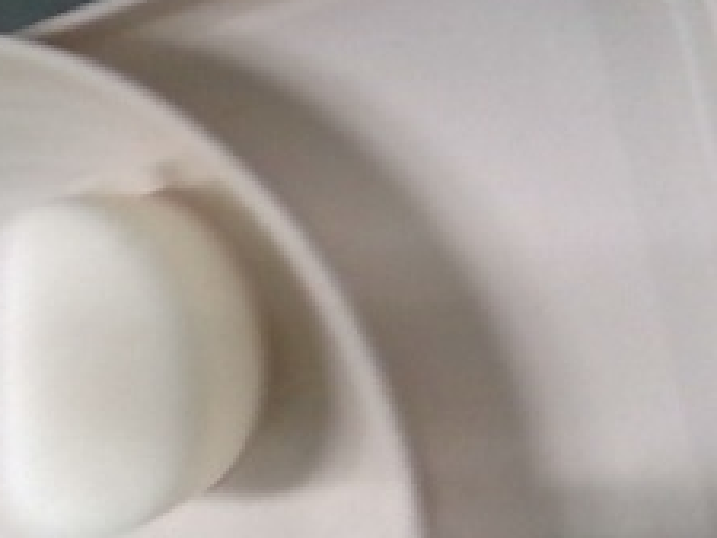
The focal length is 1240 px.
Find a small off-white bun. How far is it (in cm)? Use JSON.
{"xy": [125, 402], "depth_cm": 22.0}
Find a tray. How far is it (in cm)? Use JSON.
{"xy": [479, 74], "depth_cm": 21.9}
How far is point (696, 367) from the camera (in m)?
0.209
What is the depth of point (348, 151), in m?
0.232
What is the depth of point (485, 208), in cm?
22.2
